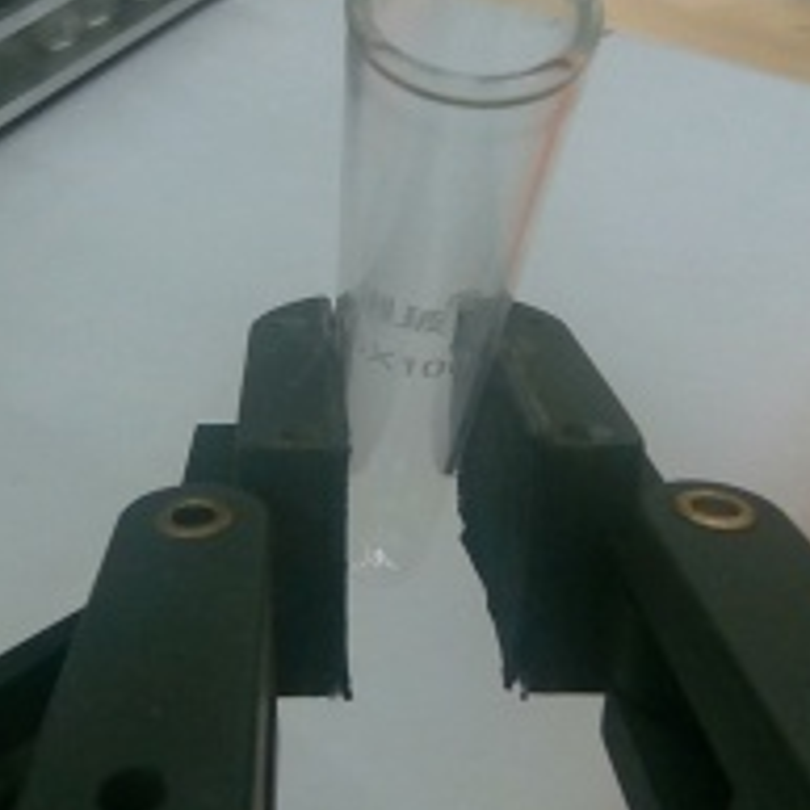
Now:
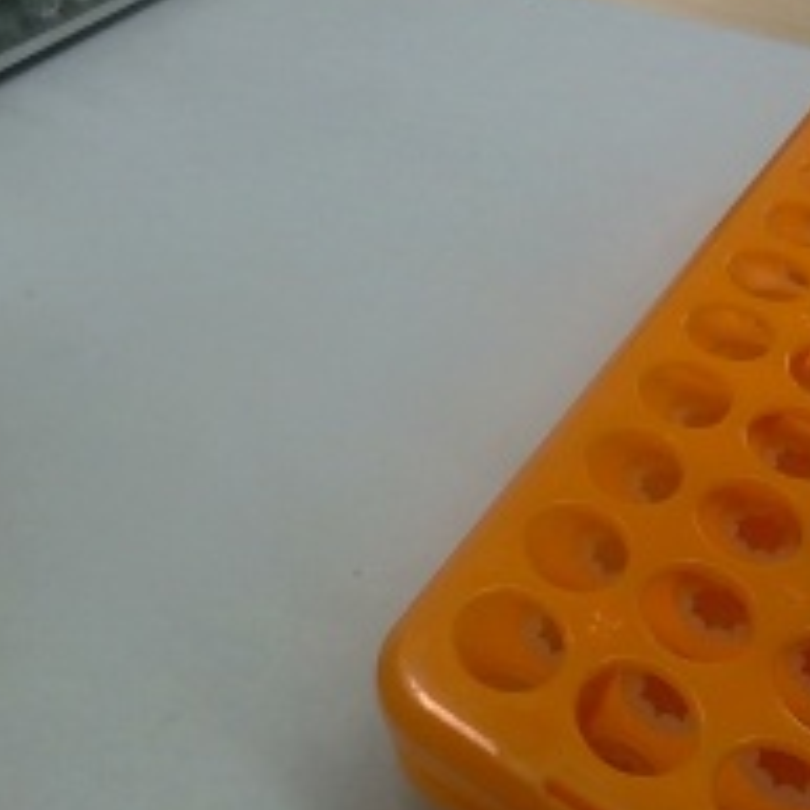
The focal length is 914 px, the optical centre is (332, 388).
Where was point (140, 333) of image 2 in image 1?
hidden
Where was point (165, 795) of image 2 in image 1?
out of view
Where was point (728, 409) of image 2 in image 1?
out of view
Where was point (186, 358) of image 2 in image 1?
hidden
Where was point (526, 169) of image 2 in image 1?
[607, 290]
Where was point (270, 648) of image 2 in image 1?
out of view
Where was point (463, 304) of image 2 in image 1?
hidden
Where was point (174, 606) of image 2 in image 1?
out of view
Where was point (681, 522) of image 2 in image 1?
out of view
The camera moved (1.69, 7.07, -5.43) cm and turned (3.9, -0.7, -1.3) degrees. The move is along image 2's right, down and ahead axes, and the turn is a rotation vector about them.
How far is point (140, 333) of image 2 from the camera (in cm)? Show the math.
In image 1: hidden, so can't triangulate
Depth by eye ≈ 28.7 cm
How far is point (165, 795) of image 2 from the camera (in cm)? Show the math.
In image 1: out of view, so can't triangulate
Depth by eye ≈ 18.7 cm
